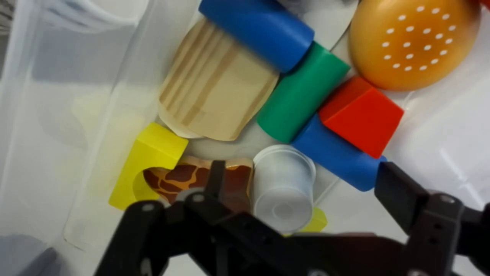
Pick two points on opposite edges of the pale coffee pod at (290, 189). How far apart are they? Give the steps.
Real span: about 3.9 cm
Endpoints: (251, 187), (313, 191)
Apparent span = sqrt((313 - 251)^2 + (191 - 187)^2) = 62 px
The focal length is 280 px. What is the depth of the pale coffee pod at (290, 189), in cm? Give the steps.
Distance from the camera = focal length * real span / apparent span = 280 * 3.9 / 62 = 17.6 cm
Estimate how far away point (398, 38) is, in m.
0.155
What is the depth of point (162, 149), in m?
0.178
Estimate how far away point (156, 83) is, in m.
0.191
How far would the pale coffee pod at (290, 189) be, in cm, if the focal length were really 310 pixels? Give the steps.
Distance from the camera = focal length * real span / apparent span = 310 * 3.9 / 62 = 19.5 cm
